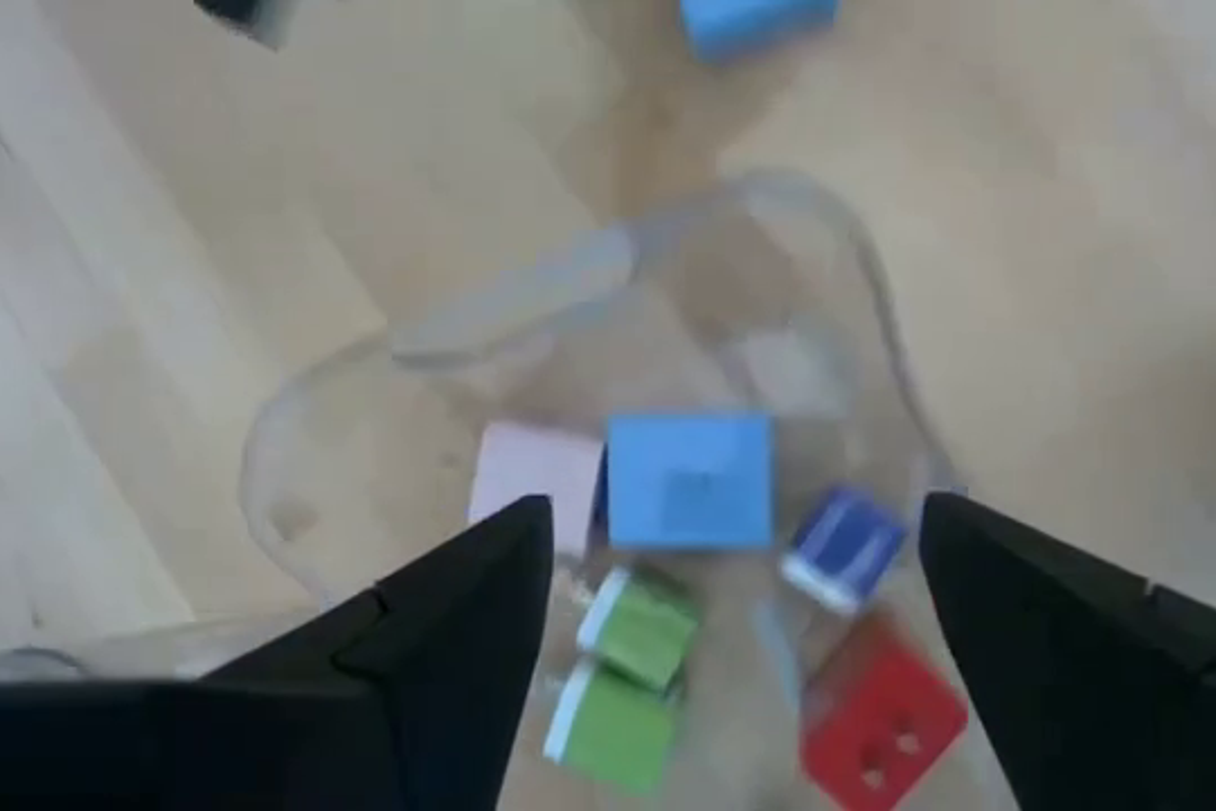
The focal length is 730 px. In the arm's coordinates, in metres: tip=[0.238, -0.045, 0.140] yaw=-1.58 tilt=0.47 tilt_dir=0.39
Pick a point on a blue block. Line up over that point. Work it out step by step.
Blue block: pixel (687, 460)
Where the gripper would land: (791, 483)
Error right in the image ≈ -0.033 m
Error up in the image ≈ 0.008 m
Image right, in the arm's axes = (cos(yaw), sin(yaw)) = (cos(-1.58), sin(-1.58)) = (-0.009, -1.000)
Image up, in the arm's axes = (-sin(yaw), cos(yaw)) = (1.000, -0.009)
Move = error right * image right + error up * image up = -0.033 * (-0.009, -1.000) + 0.008 * (1.000, -0.009) = (0.008, 0.033) m
New position = tip + move = (0.238, -0.045) + (0.008, 0.033) = (0.246, -0.012) m
Length of the move = sqrt(0.008^2 + 0.033^2) = 0.034 m
Lined up to begin with (within 0.02 m)? 0.034 >= 0.02, so no
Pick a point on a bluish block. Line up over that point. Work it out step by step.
Bluish block: pixel (852, 532)
Where the gripper would land: (791, 483)
Error right in the image ≈ 0.020 m
Error up in the image ≈ -0.015 m
Image right, in the arm's axes = (cos(yaw), sin(yaw)) = (cos(-1.58), sin(-1.58)) = (-0.009, -1.000)
Image up, in the arm's axes = (-sin(yaw), cos(yaw)) = (1.000, -0.009)
Move = error right * image right + error up * image up = 0.020 * (-0.009, -1.000) + (-0.015) * (1.000, -0.009) = (-0.015, -0.020) m
New position = tip + move = (0.238, -0.045) + (-0.015, -0.020) = (0.223, -0.065) m
Length of the move = sqrt((-0.015)^2 + (-0.020)^2) = 0.025 m
Lined up to begin with (within 0.02 m)? 0.025 >= 0.02, so no
